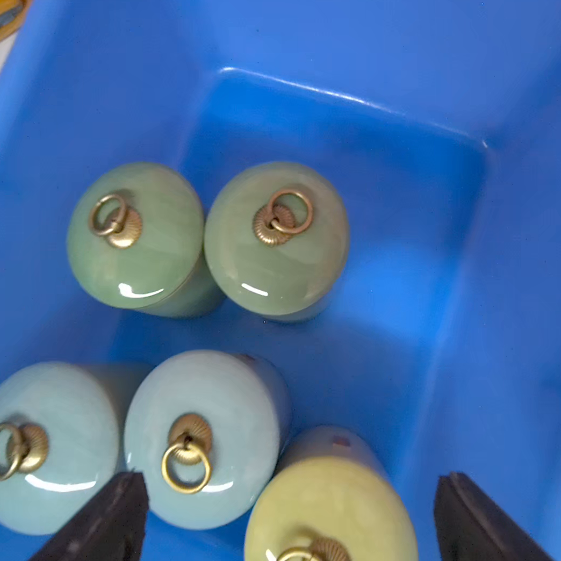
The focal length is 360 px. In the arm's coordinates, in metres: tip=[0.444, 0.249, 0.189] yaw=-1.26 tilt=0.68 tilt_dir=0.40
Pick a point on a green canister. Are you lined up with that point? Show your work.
Green canister: at (137, 218)
Spot straight below the gripper: (316, 416)
Error right in the image ≈ -0.094 m
Error up in the image ≈ 0.105 m
Image right, in the arm's axes = (cos(yaw), sin(yaw)) = (cos(-1.26), sin(-1.26)) = (0.306, -0.952)
Image up, in the arm's axes = (-sin(yaw), cos(yaw)) = (0.952, 0.306)
Move = error right · image right + error up · image up = -0.094 · (0.306, -0.952) + 0.105 · (0.952, 0.306) = (0.071, 0.122) m
Target = tip + move = (0.444, 0.249) + (0.071, 0.122) = (0.515, 0.371) m
Distance to move = √(0.071² + 0.122²) = 0.141 m
Lined up (within 0.02 m)? 0.141 ≥ 0.02, so no
